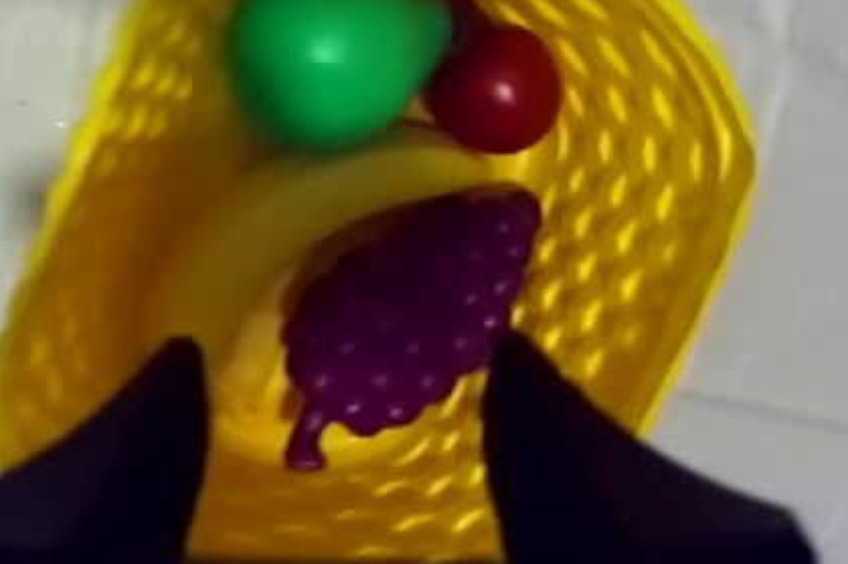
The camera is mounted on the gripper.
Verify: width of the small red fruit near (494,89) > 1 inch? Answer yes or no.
yes
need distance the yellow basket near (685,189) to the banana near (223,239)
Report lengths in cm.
15.0 centimetres
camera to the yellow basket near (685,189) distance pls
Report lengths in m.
0.236 metres
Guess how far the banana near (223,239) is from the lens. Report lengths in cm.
25.5 centimetres
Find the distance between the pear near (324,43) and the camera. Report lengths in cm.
22.2 centimetres
